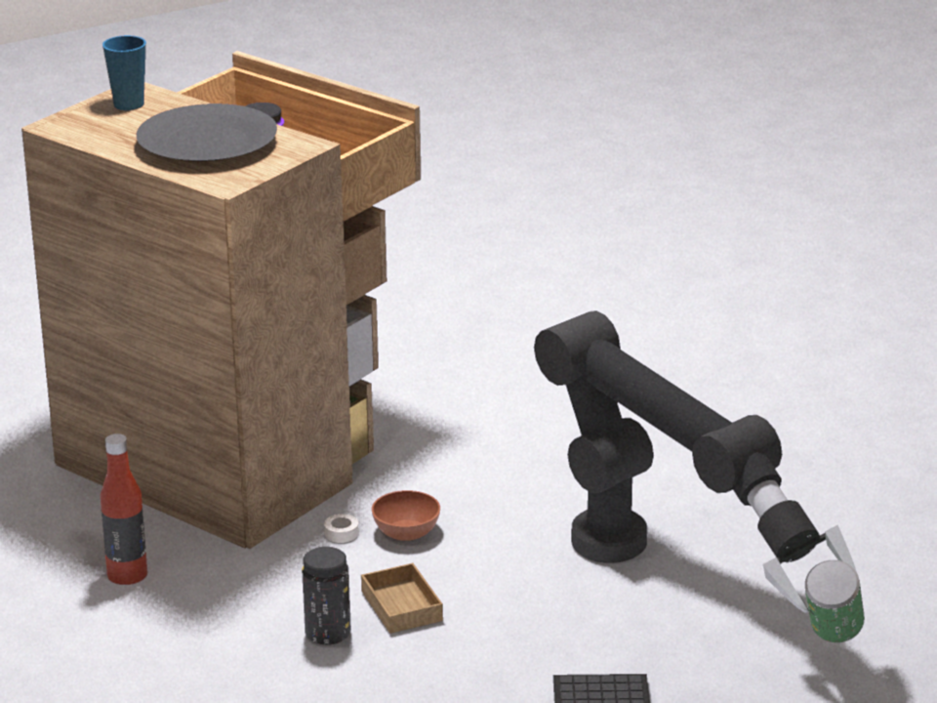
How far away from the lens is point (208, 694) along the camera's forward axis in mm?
3624

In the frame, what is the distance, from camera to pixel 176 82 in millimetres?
5566

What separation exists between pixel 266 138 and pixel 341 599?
26.83 inches

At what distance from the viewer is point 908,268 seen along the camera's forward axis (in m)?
4.757

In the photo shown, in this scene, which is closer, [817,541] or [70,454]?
[817,541]

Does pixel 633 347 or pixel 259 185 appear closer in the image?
pixel 259 185

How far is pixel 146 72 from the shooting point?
561.6cm

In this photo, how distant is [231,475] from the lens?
3.904m

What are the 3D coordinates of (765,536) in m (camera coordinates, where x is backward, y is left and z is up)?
(-3.641, -0.412, -0.256)

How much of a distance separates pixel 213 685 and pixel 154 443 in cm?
49.2

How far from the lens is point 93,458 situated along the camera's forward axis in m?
4.104

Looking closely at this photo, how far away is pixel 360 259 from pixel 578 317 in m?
0.368

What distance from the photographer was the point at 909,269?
475.0 cm

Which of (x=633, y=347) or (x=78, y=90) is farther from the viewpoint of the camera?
(x=78, y=90)

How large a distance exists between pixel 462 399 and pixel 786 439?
540 millimetres

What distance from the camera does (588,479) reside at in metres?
3.862

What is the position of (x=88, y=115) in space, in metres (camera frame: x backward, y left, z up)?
(-3.944, 0.571, 0.354)
